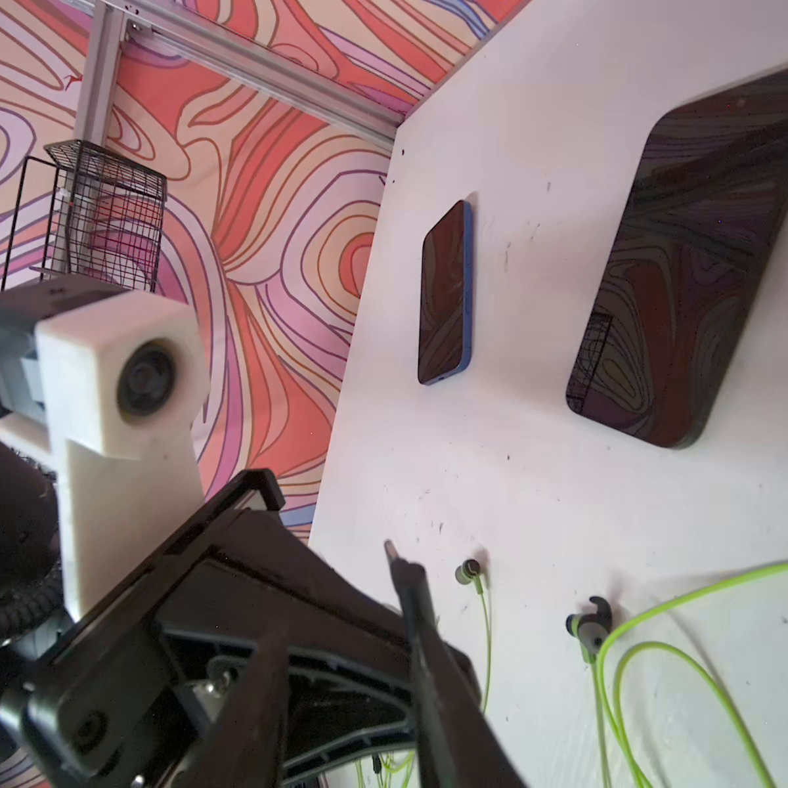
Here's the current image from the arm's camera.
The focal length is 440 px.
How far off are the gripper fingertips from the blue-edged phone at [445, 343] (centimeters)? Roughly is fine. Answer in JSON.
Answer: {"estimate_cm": 31}
